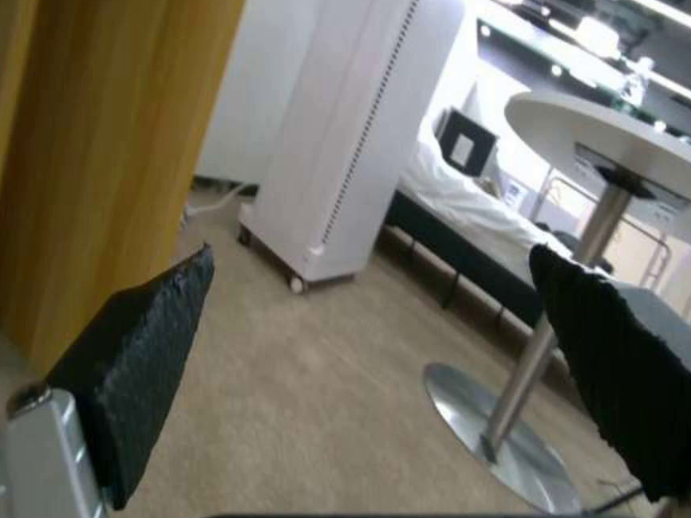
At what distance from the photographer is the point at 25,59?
0.400 metres

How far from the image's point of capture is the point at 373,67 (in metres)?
1.062

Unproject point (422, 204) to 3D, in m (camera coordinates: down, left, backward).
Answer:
(-0.243, -0.460, -2.289)

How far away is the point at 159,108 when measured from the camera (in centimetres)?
44.2

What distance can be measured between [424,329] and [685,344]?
1624mm

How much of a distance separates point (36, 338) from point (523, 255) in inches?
83.55

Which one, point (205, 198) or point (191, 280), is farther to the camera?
point (205, 198)

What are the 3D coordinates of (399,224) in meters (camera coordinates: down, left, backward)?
(-0.159, -0.332, -2.352)

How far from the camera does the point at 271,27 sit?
1.558 m

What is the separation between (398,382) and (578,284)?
1.077m

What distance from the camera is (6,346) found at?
1.812 ft

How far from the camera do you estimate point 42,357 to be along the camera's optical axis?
544 millimetres

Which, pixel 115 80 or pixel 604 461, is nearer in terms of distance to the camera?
pixel 115 80

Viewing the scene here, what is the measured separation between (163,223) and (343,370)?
0.658m

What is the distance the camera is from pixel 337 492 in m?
0.681

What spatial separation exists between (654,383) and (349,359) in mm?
1033

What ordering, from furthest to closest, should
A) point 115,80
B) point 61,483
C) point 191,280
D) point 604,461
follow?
1. point 604,461
2. point 115,80
3. point 191,280
4. point 61,483

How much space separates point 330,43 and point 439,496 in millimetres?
949

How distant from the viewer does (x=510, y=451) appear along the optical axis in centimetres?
115.5

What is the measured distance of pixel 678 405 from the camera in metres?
0.074

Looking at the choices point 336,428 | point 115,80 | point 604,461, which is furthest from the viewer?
point 604,461

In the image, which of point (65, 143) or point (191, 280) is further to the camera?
point (65, 143)

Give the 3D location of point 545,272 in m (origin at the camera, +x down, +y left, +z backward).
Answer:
(0.003, -0.060, -0.115)
